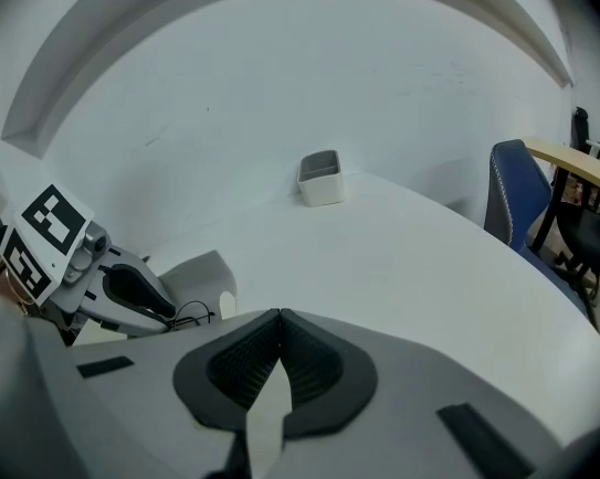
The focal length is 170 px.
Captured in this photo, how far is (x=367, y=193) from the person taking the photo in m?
0.328

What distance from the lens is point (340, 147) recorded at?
1.265 ft

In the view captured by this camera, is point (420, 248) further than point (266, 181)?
No

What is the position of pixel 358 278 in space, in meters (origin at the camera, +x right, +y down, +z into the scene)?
(0.065, 0.043, 0.179)

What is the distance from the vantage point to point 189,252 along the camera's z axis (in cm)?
33.8

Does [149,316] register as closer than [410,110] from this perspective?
Yes

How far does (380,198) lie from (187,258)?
42.0cm

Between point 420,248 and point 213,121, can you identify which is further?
point 213,121

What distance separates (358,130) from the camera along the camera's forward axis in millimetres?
368

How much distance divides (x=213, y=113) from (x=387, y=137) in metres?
0.441

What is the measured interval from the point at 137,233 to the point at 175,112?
15.14 inches

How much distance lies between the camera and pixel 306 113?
32.6 centimetres

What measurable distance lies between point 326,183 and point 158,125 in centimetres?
41.5

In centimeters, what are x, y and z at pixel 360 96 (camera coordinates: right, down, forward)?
(15.6, -34.4, 32.0)

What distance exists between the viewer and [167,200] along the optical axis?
363 millimetres

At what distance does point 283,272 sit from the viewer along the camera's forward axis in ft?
0.720

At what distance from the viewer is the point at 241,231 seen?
0.346 metres

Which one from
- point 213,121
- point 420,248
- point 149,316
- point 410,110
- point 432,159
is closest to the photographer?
point 149,316

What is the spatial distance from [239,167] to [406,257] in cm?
38.1

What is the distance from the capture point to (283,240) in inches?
11.00

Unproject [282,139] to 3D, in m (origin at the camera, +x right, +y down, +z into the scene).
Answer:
(-0.038, -0.234, 0.350)

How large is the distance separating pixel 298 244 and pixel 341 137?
0.304m

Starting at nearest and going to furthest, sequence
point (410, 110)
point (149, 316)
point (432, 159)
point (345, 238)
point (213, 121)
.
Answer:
point (149, 316) < point (345, 238) < point (213, 121) < point (410, 110) < point (432, 159)
